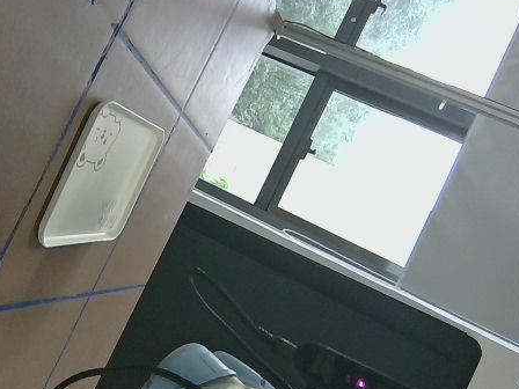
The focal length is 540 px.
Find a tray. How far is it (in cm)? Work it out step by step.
Pixel: (119, 144)
Edge pixels: (72, 243), (134, 113)
Size in the image = √((134 − 72)² + (243 − 113)²) = 144 px
Physical size ≈ 22.5 cm
Distance from the camera = focal length × physical size ÷ size in the image = 540 × 22.5 ÷ 144 = 84.4 cm
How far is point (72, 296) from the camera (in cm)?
96.9
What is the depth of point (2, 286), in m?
0.708
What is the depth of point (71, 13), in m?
0.579
